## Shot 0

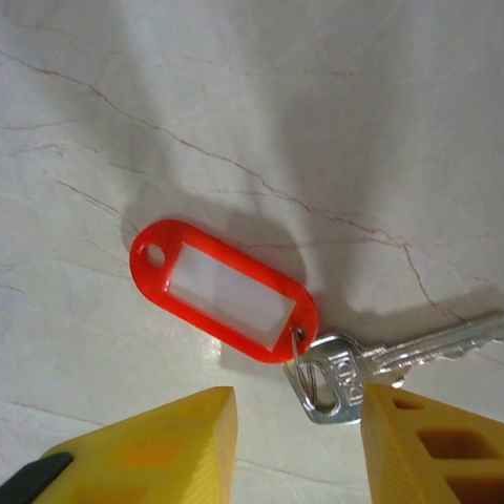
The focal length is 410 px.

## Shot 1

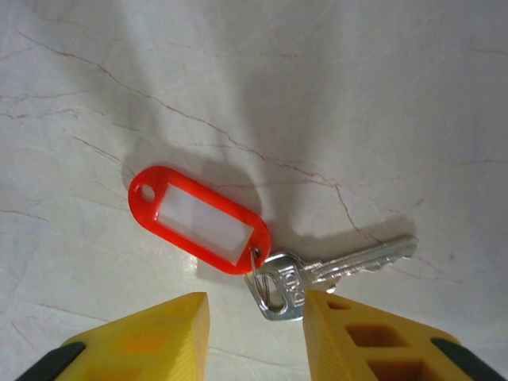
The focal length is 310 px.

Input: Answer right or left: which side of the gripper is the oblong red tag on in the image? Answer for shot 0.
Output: left
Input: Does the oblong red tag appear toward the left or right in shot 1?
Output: left
